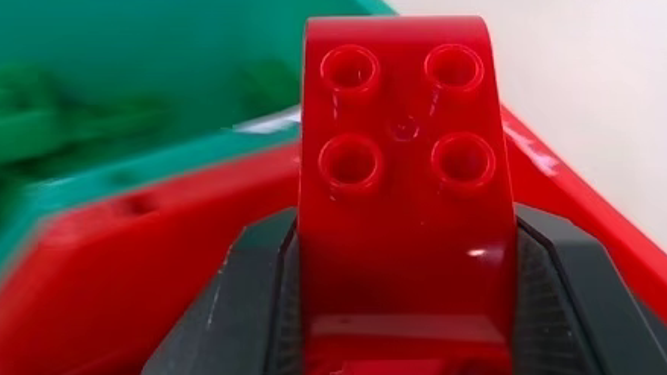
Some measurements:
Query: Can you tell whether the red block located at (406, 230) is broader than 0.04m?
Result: Nope.
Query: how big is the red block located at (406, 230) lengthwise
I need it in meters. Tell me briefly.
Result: Approximately 0.053m.
